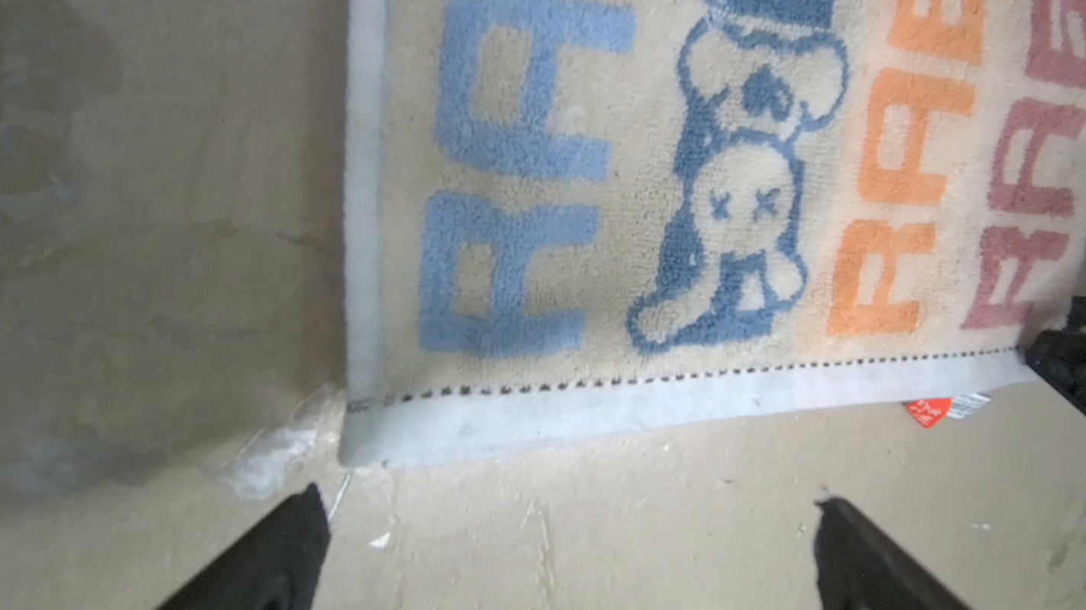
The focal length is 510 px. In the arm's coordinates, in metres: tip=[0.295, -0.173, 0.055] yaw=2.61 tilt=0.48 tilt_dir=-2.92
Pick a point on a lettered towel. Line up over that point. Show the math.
Lettered towel: at (741, 42)
Where the gripper would land: (520, 444)
Offset right in the picture ≈ 0.057 m
Offset up in the picture ≈ 0.091 m
Picture right, in the arm's axes = (cos(yaw), sin(yaw)) = (cos(2.61), sin(2.61)) = (-0.862, 0.507)
Picture up, in the arm's axes = (-sin(yaw), cos(yaw)) = (-0.507, -0.862)
Move = offset right · picture right + offset up · picture up = 0.057 · (-0.862, 0.507) + 0.091 · (-0.507, -0.862) = (-0.095, -0.050) m
Target = tip + move = (0.295, -0.173) + (-0.095, -0.050) = (0.200, -0.223) m
Distance to move = √((-0.095)² + (-0.050)²) = 0.107 m
Already lined up (within 0.02 m)? 0.107 ≥ 0.02, so no
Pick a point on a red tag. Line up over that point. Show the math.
Red tag: at (927, 412)
Where the gripper would land: (520, 444)
Offset right in the picture ≈ 0.162 m
Offset up in the picture ≈ -0.025 m, after correcting for the viewing angle (in raw pixels, the point is above the landing spot)
Picture right, in the arm's axes = (cos(yaw), sin(yaw)) = (cos(2.61), sin(2.61)) = (-0.862, 0.507)
Picture up, in the arm's axes = (-sin(yaw), cos(yaw)) = (-0.507, -0.862)
Move = offset right · picture right + offset up · picture up = 0.162 · (-0.862, 0.507) + (-0.025) · (-0.507, -0.862) = (-0.127, 0.104) m
Target = tip + move = (0.295, -0.173) + (-0.127, 0.104) = (0.168, -0.069) m
Distance to move = √((-0.127)² + 0.104²) = 0.164 m
Already lined up (within 0.02 m)? 0.164 ≥ 0.02, so no
